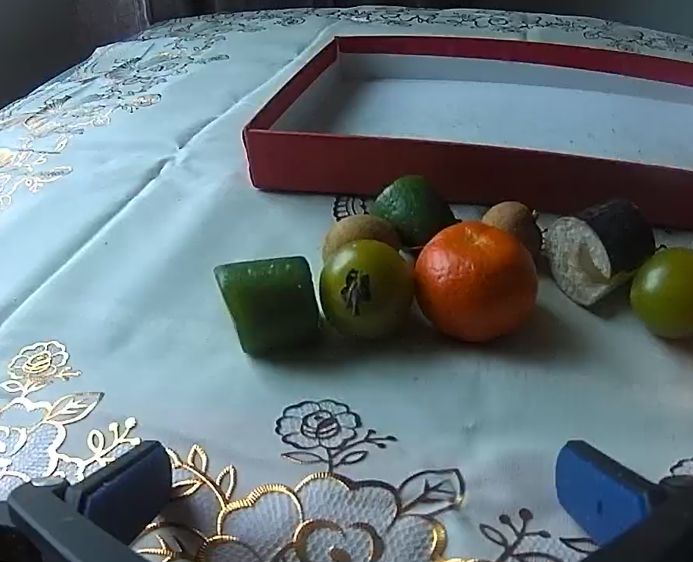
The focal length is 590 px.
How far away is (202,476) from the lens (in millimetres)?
163

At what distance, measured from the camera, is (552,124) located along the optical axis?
0.351 m

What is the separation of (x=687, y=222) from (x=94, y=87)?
1.669 feet

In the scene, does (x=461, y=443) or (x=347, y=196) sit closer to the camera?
(x=461, y=443)

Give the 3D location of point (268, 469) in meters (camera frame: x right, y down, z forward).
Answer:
(-0.023, 0.055, 0.164)

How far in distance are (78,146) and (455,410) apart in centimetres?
34.1

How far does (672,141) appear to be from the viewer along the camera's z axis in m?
0.330

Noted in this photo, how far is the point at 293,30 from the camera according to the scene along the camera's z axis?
572 millimetres

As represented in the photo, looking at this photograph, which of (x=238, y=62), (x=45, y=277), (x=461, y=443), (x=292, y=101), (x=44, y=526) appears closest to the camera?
(x=44, y=526)

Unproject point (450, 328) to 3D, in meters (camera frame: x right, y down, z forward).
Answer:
(0.036, 0.016, 0.201)

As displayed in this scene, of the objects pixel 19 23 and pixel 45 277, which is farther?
pixel 19 23

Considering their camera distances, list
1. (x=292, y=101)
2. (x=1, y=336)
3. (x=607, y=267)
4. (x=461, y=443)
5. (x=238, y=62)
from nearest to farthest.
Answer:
(x=461, y=443) → (x=607, y=267) → (x=1, y=336) → (x=292, y=101) → (x=238, y=62)

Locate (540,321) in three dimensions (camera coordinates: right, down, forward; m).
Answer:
(0.073, 0.015, 0.212)

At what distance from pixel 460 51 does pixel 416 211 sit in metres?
0.228

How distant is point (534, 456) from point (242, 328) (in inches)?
4.11

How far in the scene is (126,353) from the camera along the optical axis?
212mm

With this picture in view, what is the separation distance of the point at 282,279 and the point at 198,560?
0.318 feet

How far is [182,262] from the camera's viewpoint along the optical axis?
0.853 ft

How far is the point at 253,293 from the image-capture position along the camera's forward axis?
19.6 cm

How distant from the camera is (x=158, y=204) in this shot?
1.005 feet

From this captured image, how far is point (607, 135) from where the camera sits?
1.111ft

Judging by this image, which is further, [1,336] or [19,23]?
[19,23]

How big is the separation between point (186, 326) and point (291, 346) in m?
0.045
